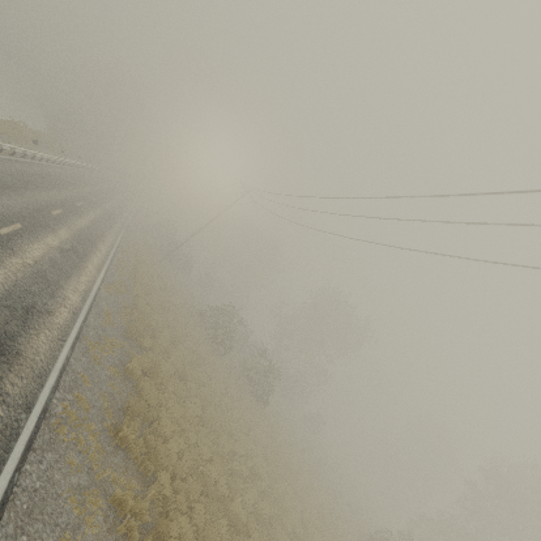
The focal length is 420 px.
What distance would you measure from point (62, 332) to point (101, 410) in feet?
8.28

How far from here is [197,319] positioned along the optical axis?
3494cm

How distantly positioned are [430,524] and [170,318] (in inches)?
1289

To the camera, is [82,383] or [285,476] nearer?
[82,383]

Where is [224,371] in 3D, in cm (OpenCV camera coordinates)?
(-329, 683, 2856)

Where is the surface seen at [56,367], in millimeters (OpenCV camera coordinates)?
(-5231, 2354, 9936)

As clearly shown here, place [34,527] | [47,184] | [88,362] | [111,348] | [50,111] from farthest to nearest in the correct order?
[50,111] → [47,184] → [111,348] → [88,362] → [34,527]

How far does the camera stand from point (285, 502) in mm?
18963

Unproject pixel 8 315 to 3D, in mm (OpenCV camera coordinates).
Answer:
(-6201, 1052, 9499)

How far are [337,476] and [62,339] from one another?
111 ft

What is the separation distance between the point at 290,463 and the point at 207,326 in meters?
13.3

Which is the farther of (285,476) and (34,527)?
(285,476)

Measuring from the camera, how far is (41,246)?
14.7 metres

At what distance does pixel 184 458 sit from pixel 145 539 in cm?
452

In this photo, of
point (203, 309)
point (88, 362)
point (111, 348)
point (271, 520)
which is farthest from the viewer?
point (203, 309)

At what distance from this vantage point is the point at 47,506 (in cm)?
690

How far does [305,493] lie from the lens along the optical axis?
2285 centimetres

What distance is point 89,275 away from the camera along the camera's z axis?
17.7 m

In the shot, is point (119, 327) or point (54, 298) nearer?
point (54, 298)

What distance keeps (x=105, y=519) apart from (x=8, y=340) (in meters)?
4.20

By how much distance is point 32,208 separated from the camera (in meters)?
17.1
